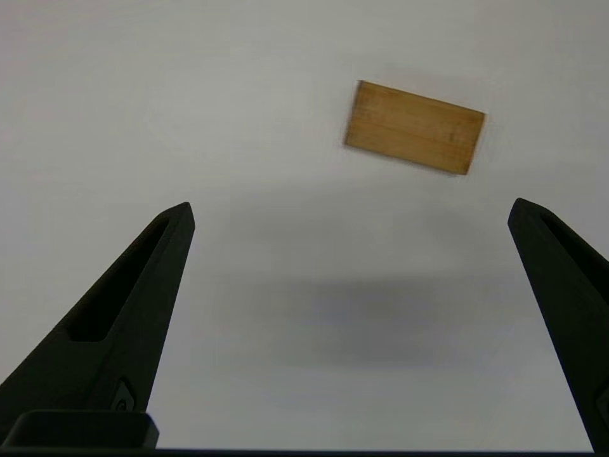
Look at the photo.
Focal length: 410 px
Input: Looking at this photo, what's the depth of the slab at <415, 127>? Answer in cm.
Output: about 20.5 cm
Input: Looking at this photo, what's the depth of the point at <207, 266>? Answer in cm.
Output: about 23.4 cm
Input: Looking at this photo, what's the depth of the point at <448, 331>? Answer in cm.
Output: about 23.2 cm
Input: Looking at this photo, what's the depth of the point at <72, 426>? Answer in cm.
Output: about 6.1 cm
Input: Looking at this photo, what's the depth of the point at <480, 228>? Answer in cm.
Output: about 22.4 cm
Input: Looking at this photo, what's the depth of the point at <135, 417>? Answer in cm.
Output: about 6.3 cm
